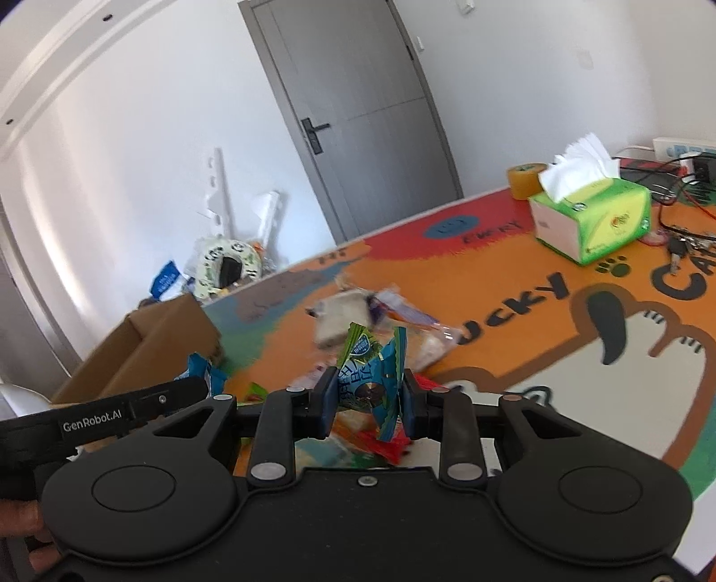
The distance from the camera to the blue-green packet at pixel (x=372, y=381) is 0.12m.
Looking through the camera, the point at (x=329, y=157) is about 1.83m away.
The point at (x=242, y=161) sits 1.76m from the camera.
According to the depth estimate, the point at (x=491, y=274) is 0.36m from the camera.
